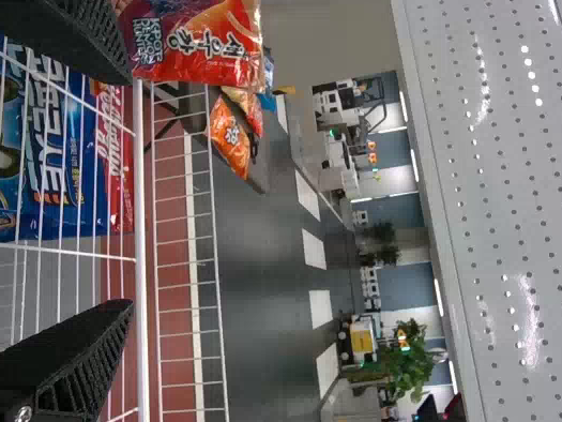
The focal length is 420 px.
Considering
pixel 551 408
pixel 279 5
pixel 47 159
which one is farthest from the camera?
pixel 279 5

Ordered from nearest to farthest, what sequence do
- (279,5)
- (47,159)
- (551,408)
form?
(551,408)
(47,159)
(279,5)

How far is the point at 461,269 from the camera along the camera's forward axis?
422mm

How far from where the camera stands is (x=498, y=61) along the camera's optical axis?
0.447 meters

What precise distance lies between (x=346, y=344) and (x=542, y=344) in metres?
7.017

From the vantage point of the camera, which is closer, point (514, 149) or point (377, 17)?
point (514, 149)

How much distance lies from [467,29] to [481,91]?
0.258 feet

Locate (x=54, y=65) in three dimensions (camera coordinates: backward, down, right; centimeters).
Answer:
(-46.9, -16.2, -25.2)

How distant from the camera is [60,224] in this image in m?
0.461

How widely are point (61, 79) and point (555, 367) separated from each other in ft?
1.939

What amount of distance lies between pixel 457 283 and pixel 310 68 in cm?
205.5

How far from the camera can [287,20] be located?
194.9 centimetres

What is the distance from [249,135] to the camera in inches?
62.28

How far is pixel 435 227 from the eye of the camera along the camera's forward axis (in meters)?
0.434

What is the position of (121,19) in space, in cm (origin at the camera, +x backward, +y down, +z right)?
(-45.9, -21.1, -17.5)

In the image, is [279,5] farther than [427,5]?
Yes

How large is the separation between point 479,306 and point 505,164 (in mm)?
150

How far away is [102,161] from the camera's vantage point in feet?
1.681

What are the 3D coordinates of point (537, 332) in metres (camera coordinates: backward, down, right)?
(-0.398, 0.117, 0.247)

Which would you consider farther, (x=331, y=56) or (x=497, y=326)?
(x=331, y=56)

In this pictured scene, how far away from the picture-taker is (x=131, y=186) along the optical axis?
1.783ft

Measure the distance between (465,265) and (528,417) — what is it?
0.485 ft

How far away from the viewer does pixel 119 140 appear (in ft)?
1.744
